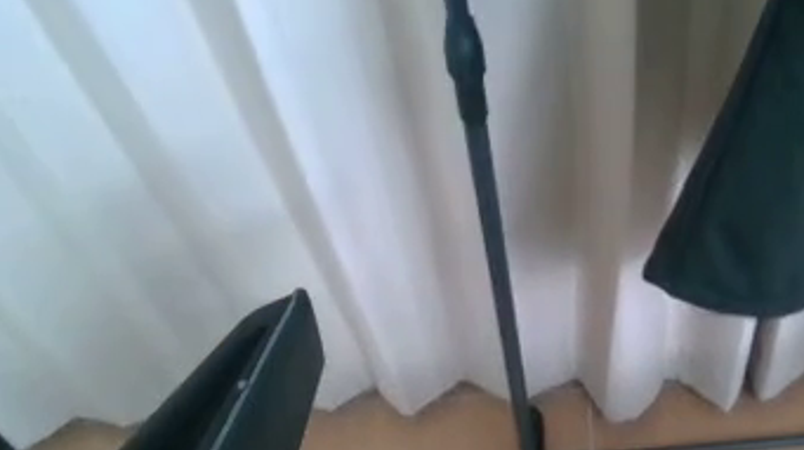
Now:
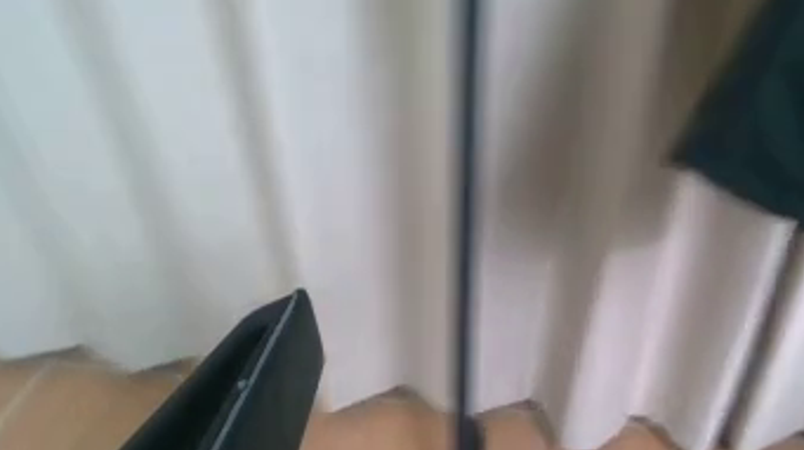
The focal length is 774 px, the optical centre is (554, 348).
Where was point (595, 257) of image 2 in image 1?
[611, 265]
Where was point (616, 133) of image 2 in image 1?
[609, 173]
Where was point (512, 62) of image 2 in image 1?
[511, 131]
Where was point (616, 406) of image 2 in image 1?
[651, 376]
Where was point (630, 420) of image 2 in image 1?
[665, 384]
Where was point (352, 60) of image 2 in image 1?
[375, 152]
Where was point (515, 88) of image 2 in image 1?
[516, 149]
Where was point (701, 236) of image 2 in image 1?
hidden
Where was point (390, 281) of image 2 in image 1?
[438, 308]
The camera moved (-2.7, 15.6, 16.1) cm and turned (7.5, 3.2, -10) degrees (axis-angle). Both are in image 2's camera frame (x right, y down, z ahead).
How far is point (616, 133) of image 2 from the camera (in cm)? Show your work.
In image 1: (609, 173)
Lens distortion: small
With the camera's turn undone = (609, 173) rotated by (-7.5, -3.2, 10) degrees = (585, 285)
Parallax in y = 285 - 133 = 152 px
Pixels from centre = 285 - 348 = -63 px
Depth = (focal length * move down - pixels from centre * move ahead) / parallax = (774 * 15.6 - (-63) * 16.1) / 152 = (12074.4 - (-1014.3)) / 152 = 13088.7 / 152 = 86.1 cm
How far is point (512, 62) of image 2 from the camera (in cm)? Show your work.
In image 1: (511, 131)
Lens distortion: small
With the camera's turn undone = (511, 131) rotated by (-7.5, -3.2, 10) degrees = (498, 228)
Parallax in y = 228 - 62 = 166 px
Pixels from centre = 228 - 348 = -120 px
Depth = (focal length * move down - pixels from centre * move ahead) / parallax = (774 * 15.6 - (-120) * 16.1) / 166 = (12074.4 - (-1932)) / 166 = 14006.4 / 166 = 84.4 cm
